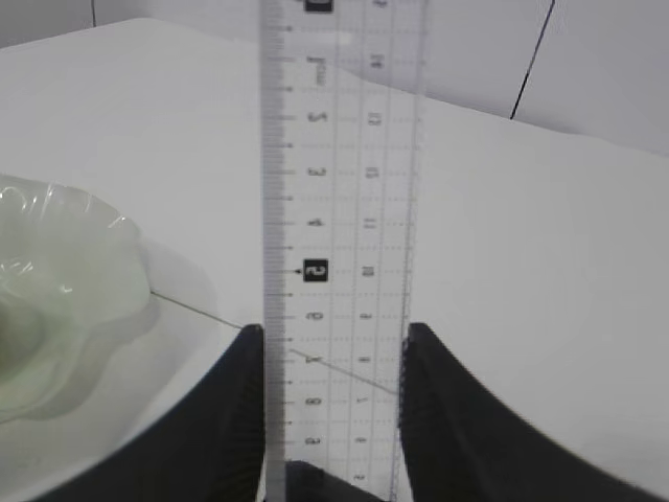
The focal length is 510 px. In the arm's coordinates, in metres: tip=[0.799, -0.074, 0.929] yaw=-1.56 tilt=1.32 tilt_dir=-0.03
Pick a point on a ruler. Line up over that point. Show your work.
Ruler: pixel (340, 209)
Going straight down, the gripper lands at: (331, 338)
Error right in the picture ~ -0.003 m
Error up in the picture ~ 0.007 m
Picture right, in the arm's axes = (cos(yaw), sin(yaw)) = (cos(-1.56), sin(-1.56)) = (0.011, -1.000)
Picture up, in the arm's axes = (-sin(yaw), cos(yaw)) = (1.000, 0.011)
Move = error right * picture right + error up * picture up = -0.003 * (0.011, -1.000) + 0.007 * (1.000, 0.011) = (0.007, 0.003) m
New position = tip + move = (0.799, -0.074) + (0.007, 0.003) = (0.806, -0.071) m
Length of the move = sqrt(0.007**2 + 0.003**2) = 0.008 m
Lined up before moving (within 0.02 m)? 0.008 < 0.02, so yes
